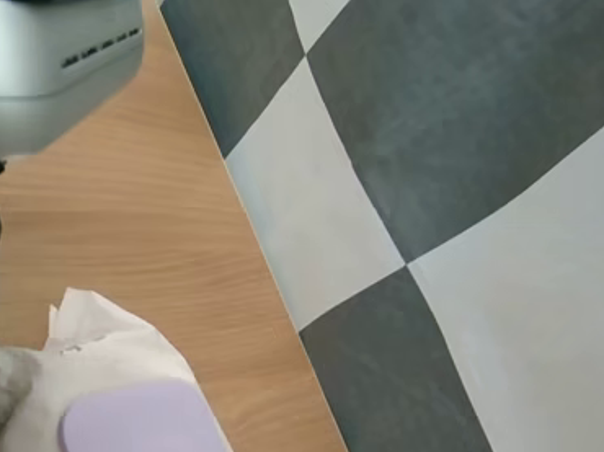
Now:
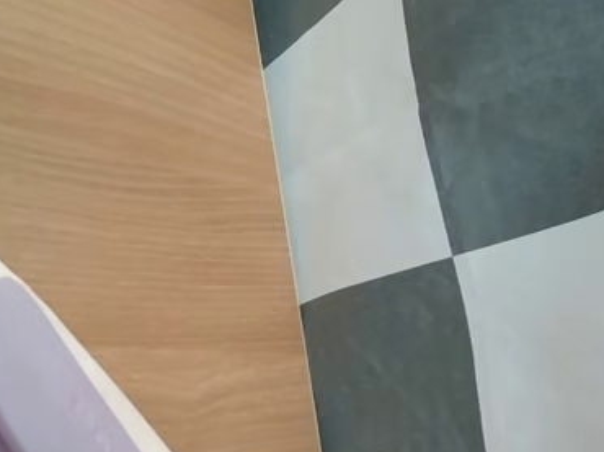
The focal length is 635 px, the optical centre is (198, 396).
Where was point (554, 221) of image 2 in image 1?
[473, 220]
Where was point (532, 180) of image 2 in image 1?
[449, 195]
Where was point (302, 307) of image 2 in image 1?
[301, 333]
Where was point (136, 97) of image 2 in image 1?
[137, 203]
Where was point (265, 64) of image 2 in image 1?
[224, 156]
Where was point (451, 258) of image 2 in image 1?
[405, 266]
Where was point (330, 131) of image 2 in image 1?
[288, 194]
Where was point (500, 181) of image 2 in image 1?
[426, 201]
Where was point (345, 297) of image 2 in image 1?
[332, 317]
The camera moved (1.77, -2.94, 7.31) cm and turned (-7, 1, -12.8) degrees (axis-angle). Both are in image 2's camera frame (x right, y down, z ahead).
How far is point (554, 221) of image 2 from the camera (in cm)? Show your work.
In image 1: (473, 220)
Lens distortion: small
Without the rotation = (473, 220) rotated by (7, -1, 12.8) degrees = (511, 203)
Parallax in x = 511 - 554 = -43 px
Pixels from centre = 511 - 198 = 313 px
Depth = (focal length × move right - pixels from centre × move ahead) / parallax = (635 × 1.77 - 313 × 7.31) / (-43) = (1123.95 - 2288.03) / (-43) = -1164.08 / (-43) = 27.1 cm
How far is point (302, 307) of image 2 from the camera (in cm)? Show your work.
In image 1: (301, 333)
Lens distortion: small
Without the rotation = (301, 333) rotated by (7, -1, 12.8) degrees = (312, 278)
Parallax in y = 278 - 307 = -29 px
Pixels from centre = 278 - 396 = -118 px
Depth = (focal length × move down - pixels from centre × move ahead) / parallax = (635 × (-2.94) - (-118) × 7.31) / (-29) = (-1866.9 - (-862.58)) / (-29) = -1004.32 / (-29) = 34.6 cm
